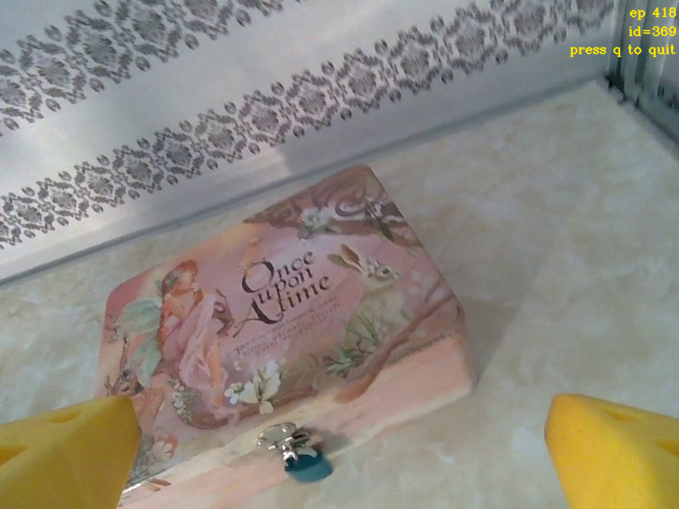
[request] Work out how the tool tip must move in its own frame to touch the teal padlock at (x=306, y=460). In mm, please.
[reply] left 20mm, then down 146mm, then forward 104mm
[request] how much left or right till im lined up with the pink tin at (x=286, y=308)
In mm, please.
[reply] left 34mm
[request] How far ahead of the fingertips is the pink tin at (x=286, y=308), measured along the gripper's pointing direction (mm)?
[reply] 162mm
